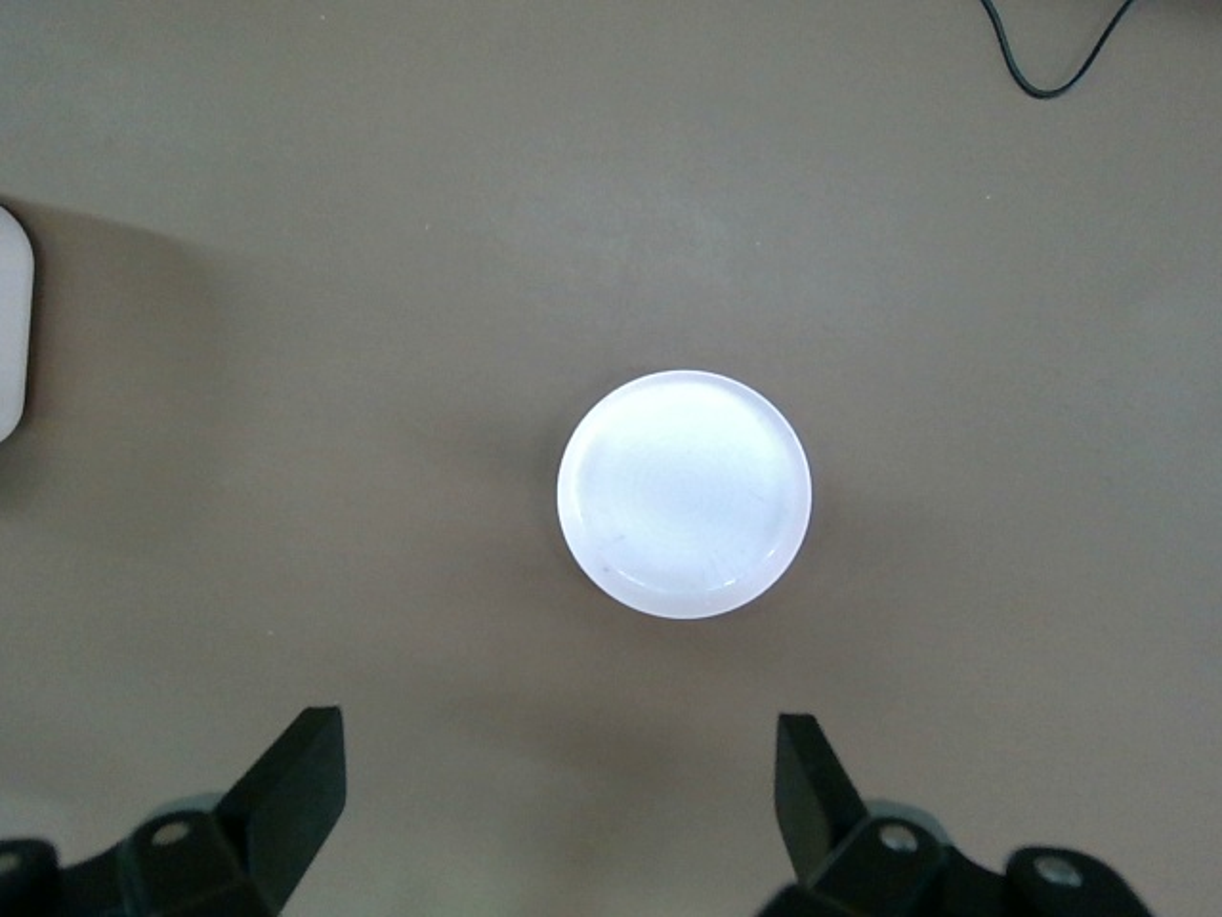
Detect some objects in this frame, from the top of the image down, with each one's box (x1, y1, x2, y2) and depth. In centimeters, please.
- white plastic object: [0, 208, 34, 441], 54.1 cm
- white plastic object: [558, 371, 813, 619], 55.5 cm

